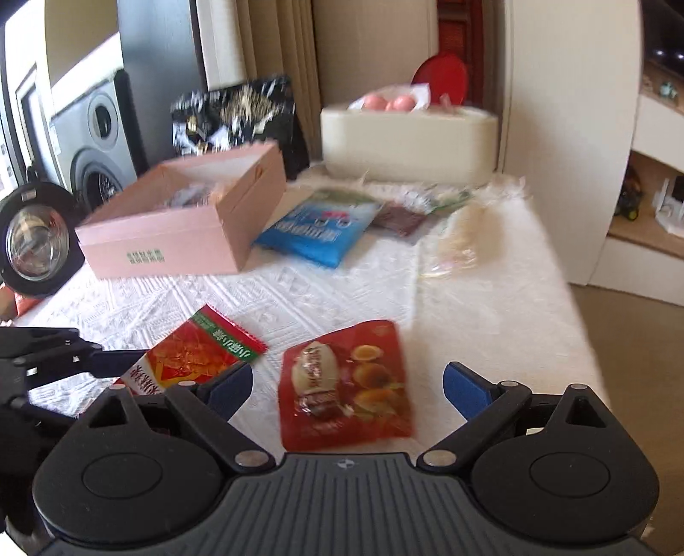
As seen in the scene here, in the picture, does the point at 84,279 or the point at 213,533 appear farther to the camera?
the point at 84,279

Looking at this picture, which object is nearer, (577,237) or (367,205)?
(367,205)

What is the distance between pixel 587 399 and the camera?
69mm

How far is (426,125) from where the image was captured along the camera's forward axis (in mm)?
343

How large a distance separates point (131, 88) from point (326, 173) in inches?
26.19

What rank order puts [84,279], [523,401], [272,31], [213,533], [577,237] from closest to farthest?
[213,533], [523,401], [84,279], [272,31], [577,237]

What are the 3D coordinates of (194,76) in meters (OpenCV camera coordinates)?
(-0.306, -0.428, 0.479)

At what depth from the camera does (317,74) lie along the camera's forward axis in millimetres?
699

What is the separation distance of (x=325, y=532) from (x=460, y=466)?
0.100 ft

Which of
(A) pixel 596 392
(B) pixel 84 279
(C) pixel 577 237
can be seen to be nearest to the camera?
(A) pixel 596 392

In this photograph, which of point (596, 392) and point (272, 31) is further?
point (272, 31)

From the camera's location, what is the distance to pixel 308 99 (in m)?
0.660

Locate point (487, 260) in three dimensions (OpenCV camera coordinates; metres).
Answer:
(0.126, -0.027, 0.267)

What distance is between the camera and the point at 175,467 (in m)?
0.048

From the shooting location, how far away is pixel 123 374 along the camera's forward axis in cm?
16.6

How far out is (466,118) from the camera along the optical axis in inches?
12.99

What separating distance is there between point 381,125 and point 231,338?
1.006ft

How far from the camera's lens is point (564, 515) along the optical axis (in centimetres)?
3.4

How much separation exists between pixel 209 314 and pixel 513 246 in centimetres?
28.0

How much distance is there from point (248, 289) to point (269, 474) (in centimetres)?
22.0

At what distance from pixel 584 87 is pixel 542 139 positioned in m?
0.231

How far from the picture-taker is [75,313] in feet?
0.811

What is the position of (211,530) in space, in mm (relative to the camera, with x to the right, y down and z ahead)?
(-21, 37, 36)
